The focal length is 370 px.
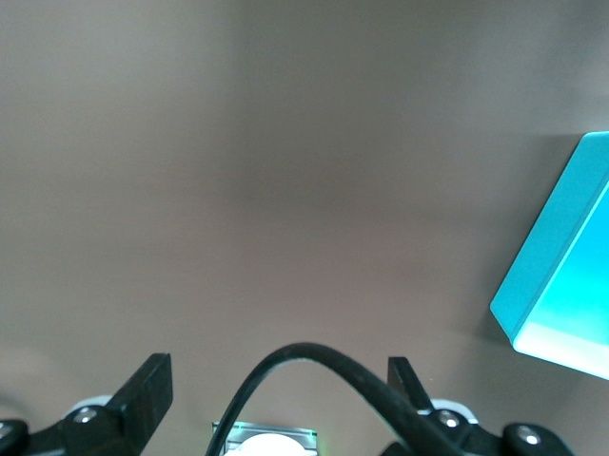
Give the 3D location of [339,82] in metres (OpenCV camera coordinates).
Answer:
(0.044, -0.199, 0.495)

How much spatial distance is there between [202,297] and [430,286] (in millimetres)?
371

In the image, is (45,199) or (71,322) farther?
(71,322)

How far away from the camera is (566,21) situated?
1.519 ft

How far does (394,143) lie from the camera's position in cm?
51.9

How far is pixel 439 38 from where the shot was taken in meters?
0.474

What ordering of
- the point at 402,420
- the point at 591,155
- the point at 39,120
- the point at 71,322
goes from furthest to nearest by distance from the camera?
1. the point at 71,322
2. the point at 39,120
3. the point at 591,155
4. the point at 402,420

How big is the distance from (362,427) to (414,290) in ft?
0.978

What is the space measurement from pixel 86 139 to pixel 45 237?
17.9 cm

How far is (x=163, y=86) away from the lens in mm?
503

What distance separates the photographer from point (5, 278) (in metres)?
0.605

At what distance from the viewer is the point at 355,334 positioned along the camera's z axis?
0.620 meters

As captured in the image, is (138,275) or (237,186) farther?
(138,275)

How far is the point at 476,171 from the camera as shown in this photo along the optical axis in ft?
1.732

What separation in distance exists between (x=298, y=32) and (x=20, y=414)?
843 millimetres

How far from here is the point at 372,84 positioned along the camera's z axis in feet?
1.621

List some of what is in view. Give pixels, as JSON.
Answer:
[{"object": "black cable", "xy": [314, 356]}, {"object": "blue box", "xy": [566, 275]}]

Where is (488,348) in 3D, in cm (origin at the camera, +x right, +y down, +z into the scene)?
(30.9, 20.2, 62.2)
